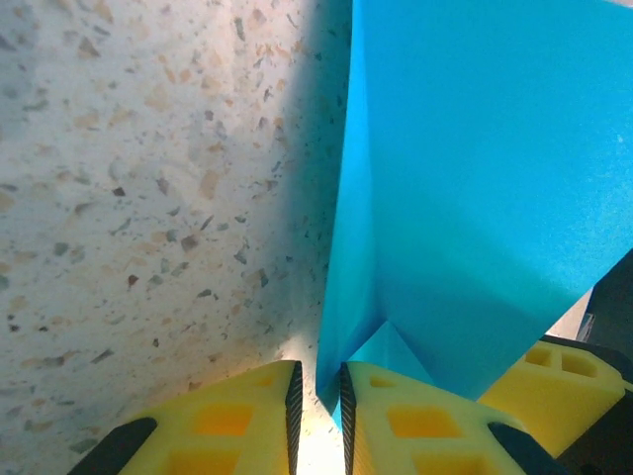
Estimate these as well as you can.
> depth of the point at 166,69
6.0 centimetres.
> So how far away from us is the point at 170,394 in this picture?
7.9 centimetres.
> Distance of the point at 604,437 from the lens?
12.1 centimetres.
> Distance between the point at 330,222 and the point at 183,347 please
4.5 centimetres.
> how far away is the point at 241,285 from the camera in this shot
8.4 centimetres.
